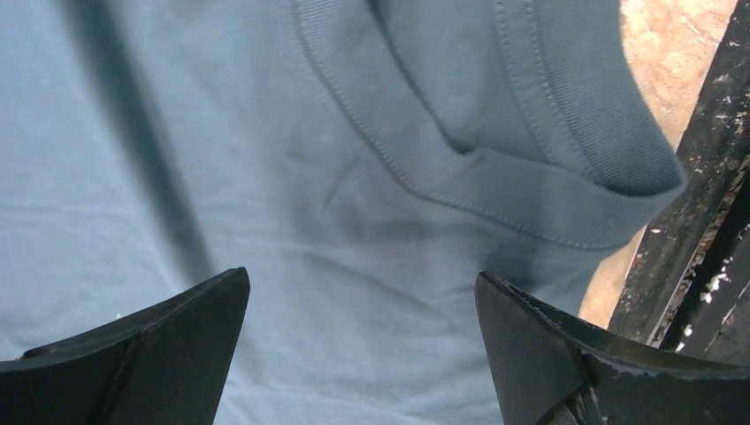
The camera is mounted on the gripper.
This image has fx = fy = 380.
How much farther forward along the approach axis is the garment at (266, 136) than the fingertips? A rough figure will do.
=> 4 cm from the fingertips.
